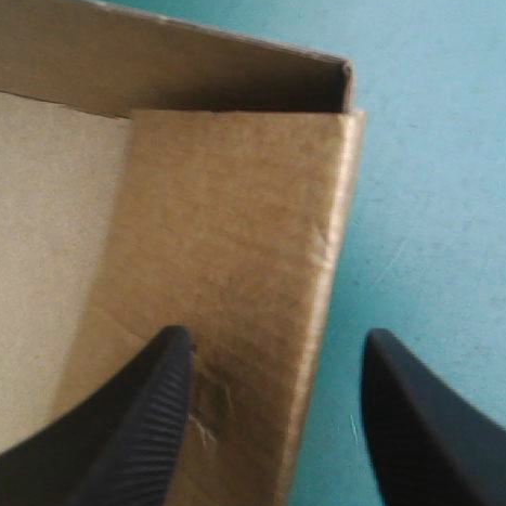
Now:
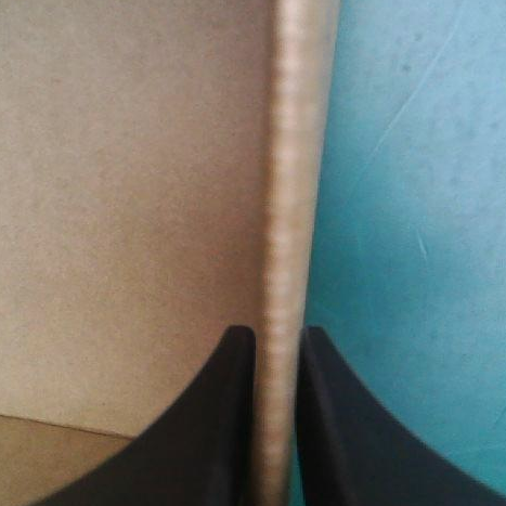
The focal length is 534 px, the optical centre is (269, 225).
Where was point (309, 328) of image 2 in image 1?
on the gripper
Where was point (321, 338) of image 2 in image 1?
on the gripper
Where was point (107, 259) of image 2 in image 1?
hidden
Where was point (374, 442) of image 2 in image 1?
on the gripper
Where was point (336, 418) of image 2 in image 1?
on the gripper
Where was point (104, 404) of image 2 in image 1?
out of view
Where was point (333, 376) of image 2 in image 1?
on the gripper
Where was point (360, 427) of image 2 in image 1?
on the gripper
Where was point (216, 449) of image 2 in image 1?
on the gripper
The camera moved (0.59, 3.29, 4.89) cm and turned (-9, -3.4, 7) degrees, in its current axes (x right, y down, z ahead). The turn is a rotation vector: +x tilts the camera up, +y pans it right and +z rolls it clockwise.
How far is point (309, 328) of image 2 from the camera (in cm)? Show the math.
Same point in image 1: it moves with the camera, so can't triangulate
Depth by eye ≈ 11.8 cm
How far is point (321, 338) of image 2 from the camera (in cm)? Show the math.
Same point in image 1: it moves with the camera, so can't triangulate
Depth by eye ≈ 11.2 cm
